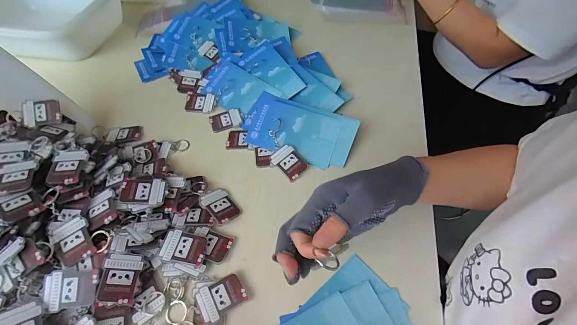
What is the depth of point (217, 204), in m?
0.39
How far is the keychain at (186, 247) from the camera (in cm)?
35.3
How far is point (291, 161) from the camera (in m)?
0.42
